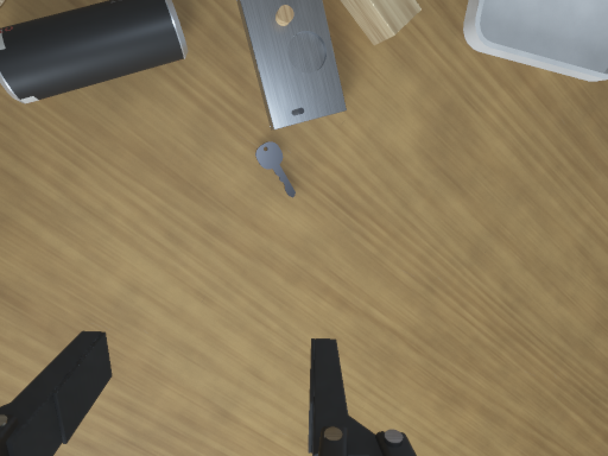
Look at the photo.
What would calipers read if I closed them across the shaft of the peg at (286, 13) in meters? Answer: 0.013 m
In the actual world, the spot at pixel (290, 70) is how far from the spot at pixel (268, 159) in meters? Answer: 0.081 m
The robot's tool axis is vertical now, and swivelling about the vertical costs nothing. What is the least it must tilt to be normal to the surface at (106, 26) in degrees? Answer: 9 deg
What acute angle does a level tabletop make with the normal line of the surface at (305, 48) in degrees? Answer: 90 deg
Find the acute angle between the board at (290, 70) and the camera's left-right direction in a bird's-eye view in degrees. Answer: 75 deg
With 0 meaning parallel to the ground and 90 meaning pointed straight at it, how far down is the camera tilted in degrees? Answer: 72 deg
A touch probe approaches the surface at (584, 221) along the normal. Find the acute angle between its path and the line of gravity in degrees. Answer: 0 deg
